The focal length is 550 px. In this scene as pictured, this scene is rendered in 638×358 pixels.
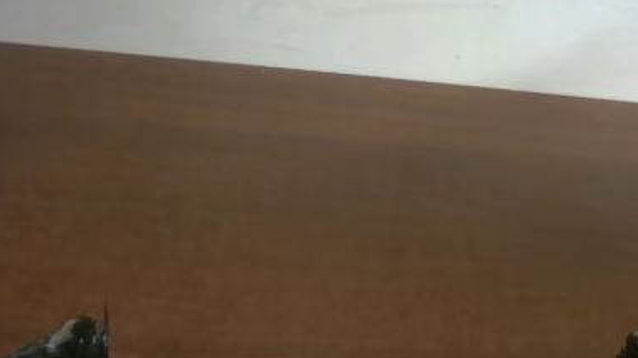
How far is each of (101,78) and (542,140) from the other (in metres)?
0.448

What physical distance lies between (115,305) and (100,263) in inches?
1.52

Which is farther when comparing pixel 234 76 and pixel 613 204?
pixel 234 76

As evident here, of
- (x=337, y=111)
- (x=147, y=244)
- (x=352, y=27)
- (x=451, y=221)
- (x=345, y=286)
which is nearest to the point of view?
(x=345, y=286)

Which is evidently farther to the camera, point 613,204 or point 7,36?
point 7,36

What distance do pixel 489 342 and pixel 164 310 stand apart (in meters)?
0.187

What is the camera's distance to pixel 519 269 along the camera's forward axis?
36.1 centimetres

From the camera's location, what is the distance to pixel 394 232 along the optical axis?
38.9 centimetres

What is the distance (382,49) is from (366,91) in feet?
0.184

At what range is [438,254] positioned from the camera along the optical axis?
1.219 feet

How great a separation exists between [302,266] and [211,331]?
2.87 inches

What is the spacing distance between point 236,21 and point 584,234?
16.29 inches

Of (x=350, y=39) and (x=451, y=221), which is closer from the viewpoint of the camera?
(x=451, y=221)

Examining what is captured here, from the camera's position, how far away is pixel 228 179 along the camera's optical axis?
437 mm

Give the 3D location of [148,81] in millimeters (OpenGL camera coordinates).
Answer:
(-172, 100, -574)

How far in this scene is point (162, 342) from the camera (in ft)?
0.997

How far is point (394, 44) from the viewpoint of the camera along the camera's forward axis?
1.965ft

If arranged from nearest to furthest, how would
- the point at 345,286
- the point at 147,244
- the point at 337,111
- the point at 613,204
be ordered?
the point at 345,286
the point at 147,244
the point at 613,204
the point at 337,111

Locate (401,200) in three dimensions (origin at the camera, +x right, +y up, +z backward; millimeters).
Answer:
(65, -17, -424)

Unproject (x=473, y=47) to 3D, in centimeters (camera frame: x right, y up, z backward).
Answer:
(17.3, 14.7, -59.4)

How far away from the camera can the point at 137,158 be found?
45.3cm

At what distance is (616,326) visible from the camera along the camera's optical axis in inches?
12.61

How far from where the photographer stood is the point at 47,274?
13.47 inches
